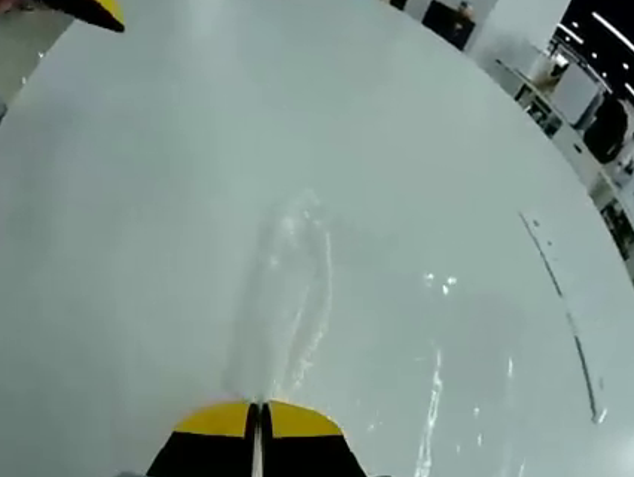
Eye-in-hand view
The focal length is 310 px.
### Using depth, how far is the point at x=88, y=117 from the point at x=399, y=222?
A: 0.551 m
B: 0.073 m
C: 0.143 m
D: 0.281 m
D

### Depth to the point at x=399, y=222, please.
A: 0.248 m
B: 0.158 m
A

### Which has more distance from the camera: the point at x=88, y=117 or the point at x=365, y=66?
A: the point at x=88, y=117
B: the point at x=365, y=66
B

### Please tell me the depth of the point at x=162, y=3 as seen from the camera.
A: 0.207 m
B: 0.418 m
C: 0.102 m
B

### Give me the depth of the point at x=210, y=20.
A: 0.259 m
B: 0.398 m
B

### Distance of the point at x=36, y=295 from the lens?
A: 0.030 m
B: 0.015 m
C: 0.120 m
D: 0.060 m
C

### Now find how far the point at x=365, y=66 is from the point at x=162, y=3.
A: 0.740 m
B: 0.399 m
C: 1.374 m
B

